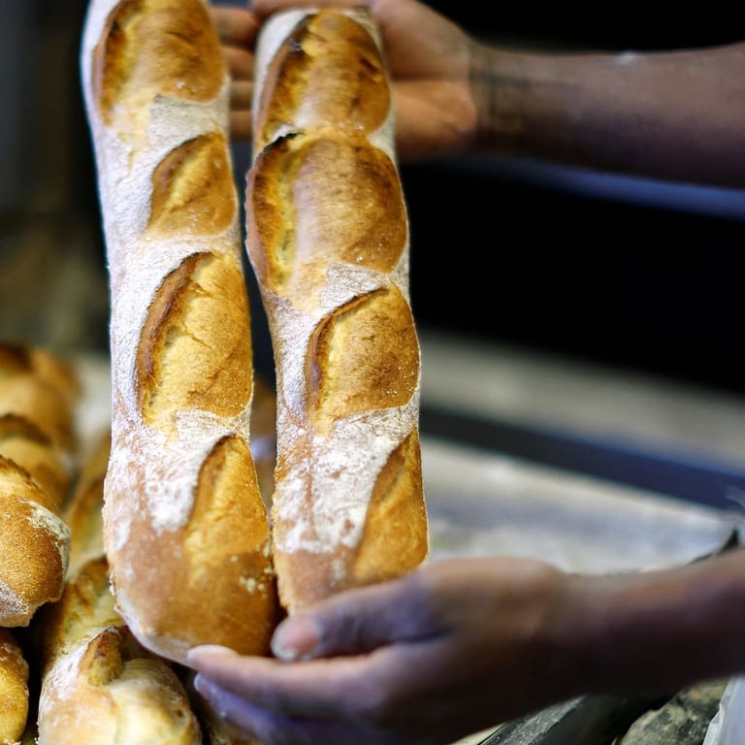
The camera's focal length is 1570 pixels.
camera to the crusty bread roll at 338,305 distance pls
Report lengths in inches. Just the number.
35
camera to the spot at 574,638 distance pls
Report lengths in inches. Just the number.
28
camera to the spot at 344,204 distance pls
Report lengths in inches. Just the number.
36
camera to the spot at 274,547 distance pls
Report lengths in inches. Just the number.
33
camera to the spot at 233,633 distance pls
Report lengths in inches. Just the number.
32
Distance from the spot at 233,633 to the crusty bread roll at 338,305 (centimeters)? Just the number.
21
